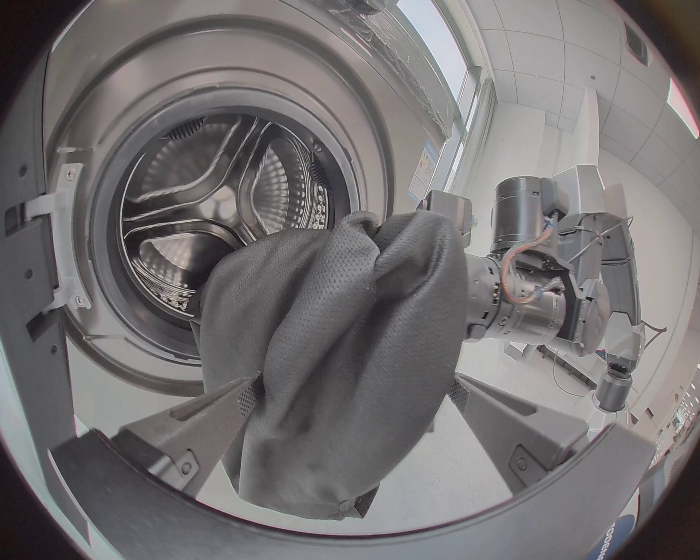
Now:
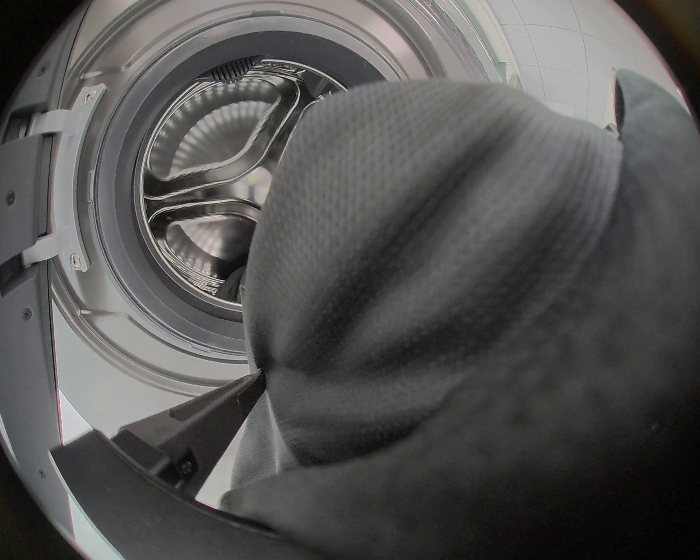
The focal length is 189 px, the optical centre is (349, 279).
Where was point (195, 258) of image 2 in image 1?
[166, 269]
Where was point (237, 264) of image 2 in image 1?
[204, 275]
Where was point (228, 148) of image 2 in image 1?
[193, 167]
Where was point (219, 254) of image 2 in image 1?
[188, 264]
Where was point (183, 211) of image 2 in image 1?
[154, 230]
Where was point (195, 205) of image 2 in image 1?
[165, 225]
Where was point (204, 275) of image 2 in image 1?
[175, 285]
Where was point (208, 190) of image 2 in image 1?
[176, 210]
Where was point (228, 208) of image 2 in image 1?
[194, 226]
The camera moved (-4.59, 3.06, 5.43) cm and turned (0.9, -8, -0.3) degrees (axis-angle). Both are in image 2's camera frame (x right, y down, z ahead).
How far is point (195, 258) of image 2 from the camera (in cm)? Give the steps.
Match in image 1: (166, 269)
Lens distortion: too large to triangulate
Estimated depth ≈ 34.6 cm
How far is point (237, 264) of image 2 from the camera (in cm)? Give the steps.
Match in image 1: (204, 275)
Lens distortion: too large to triangulate
Estimated depth ≈ 41.3 cm
